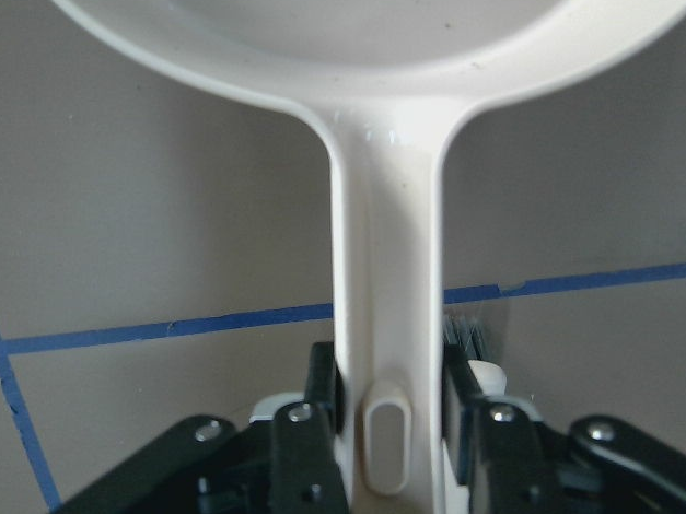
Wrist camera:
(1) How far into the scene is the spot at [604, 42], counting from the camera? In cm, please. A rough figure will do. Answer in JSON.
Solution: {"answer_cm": 15}
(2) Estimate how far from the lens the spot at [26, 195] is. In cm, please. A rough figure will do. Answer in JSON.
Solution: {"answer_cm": 25}
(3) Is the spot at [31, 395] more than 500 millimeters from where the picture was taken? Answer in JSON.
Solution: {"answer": false}
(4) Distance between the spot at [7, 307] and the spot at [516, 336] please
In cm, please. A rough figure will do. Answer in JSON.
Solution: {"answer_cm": 28}
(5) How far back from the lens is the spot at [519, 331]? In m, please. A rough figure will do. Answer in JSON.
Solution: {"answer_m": 0.30}
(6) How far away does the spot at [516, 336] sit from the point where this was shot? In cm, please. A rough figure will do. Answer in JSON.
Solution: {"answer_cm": 30}
